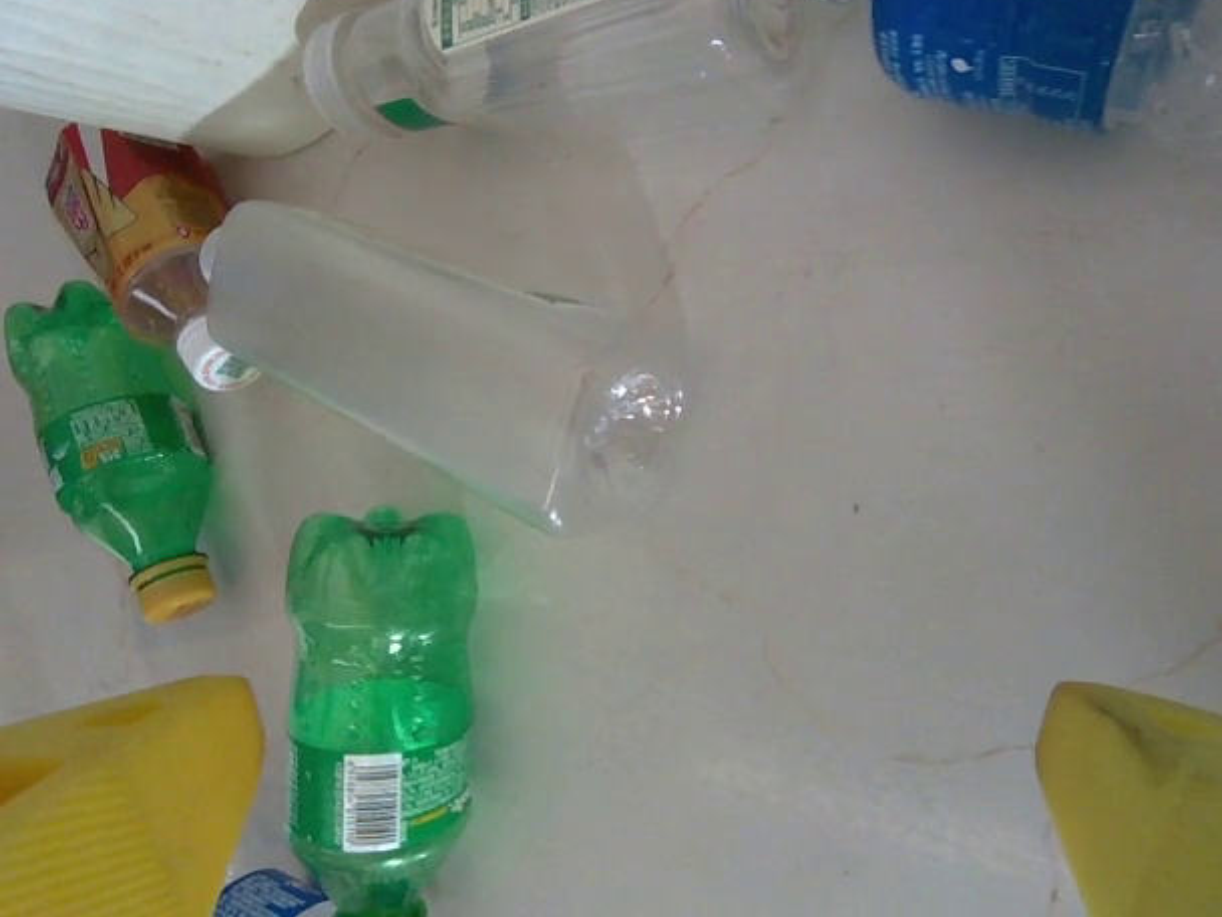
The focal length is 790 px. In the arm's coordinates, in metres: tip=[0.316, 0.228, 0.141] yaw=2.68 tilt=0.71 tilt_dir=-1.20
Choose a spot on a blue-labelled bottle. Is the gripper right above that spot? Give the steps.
Blue-labelled bottle: at (1036, 25)
Going straight down, the gripper lands at: (916, 566)
Offset right in the picture ~ 0.032 m
Offset up in the picture ~ 0.105 m
Picture right, in the arm's axes = (cos(yaw), sin(yaw)) = (cos(2.68), sin(2.68)) = (-0.895, 0.445)
Picture up, in the arm's axes = (-sin(yaw), cos(yaw)) = (-0.445, -0.895)
Move = offset right * picture right + offset up * picture up = 0.032 * (-0.895, 0.445) + 0.105 * (-0.445, -0.895) = (-0.075, -0.080) m
Goal = tip + move = (0.316, 0.228) + (-0.075, -0.080) = (0.241, 0.148) m
Distance to move = sqrt((-0.075)**2 + (-0.080)**2) = 0.110 m
Lined up (within 0.02 m)? 0.110 >= 0.02, so no
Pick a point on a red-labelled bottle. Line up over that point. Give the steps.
Red-labelled bottle: at (131, 208)
Going straight down, the gripper lands at: (916, 566)
Offset right in the picture ~ -0.295 m
Offset up in the picture ~ 0.121 m
Picture right, in the arm's axes = (cos(yaw), sin(yaw)) = (cos(2.68), sin(2.68)) = (-0.895, 0.445)
Picture up, in the arm's axes = (-sin(yaw), cos(yaw)) = (-0.445, -0.895)
Move = offset right * picture right + offset up * picture up = -0.295 * (-0.895, 0.445) + 0.121 * (-0.445, -0.895) = (0.210, -0.240) m
Goal = tip + move = (0.316, 0.228) + (0.210, -0.240) = (0.526, -0.012) m
Distance to move = sqrt(0.210**2 + (-0.240)**2) = 0.319 m
Already lined up (within 0.02 m)? 0.319 >= 0.02, so no
